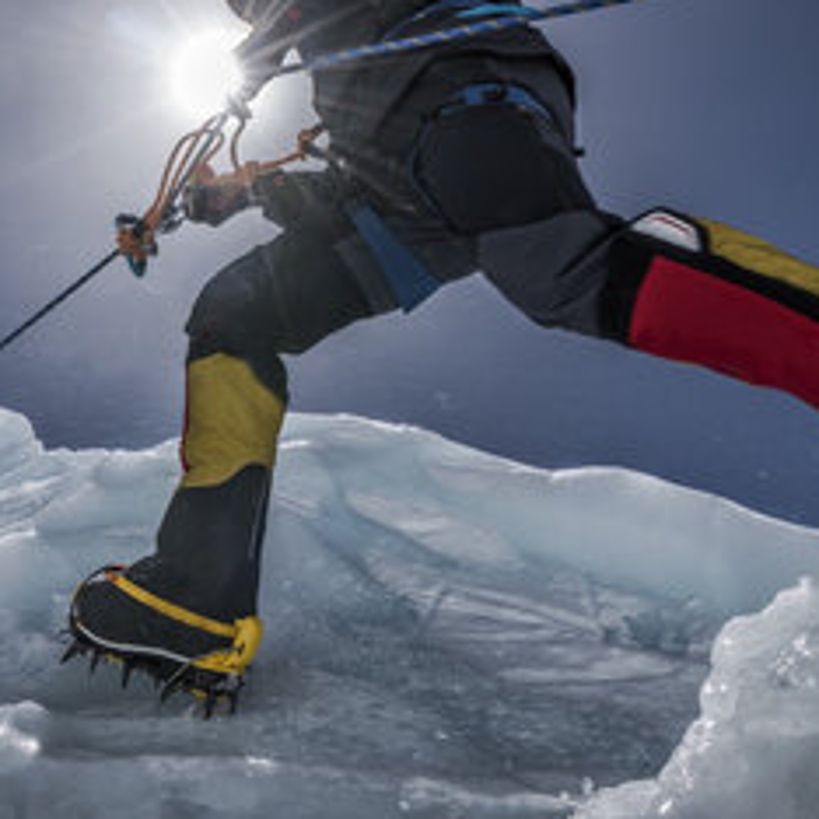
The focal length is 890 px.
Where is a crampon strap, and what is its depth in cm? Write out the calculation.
Location: (180, 614)
Edges: (110, 579), (253, 656)
Size in the image = sqrt((253 - 110)**2 + (656 - 579)**2) = 162 px
Real size ~ 23.6 cm
Depth = focal length * real size / size in the image = 890 * 23.6 / 162 = 129.7 cm
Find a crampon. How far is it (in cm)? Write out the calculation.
Location: (162, 663)
Edges: (71, 624), (243, 680)
Size in the image = sqrt((243 - 71)**2 + (680 - 624)**2) = 181 px
Real size ~ 25.4 cm
Depth = focal length * real size / size in the image = 890 * 25.4 / 181 = 124.9 cm
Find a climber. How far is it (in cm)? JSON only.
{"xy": [491, 218], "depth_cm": 122.7}
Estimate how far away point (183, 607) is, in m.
1.268
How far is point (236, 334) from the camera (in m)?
1.492
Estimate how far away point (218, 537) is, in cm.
131.7
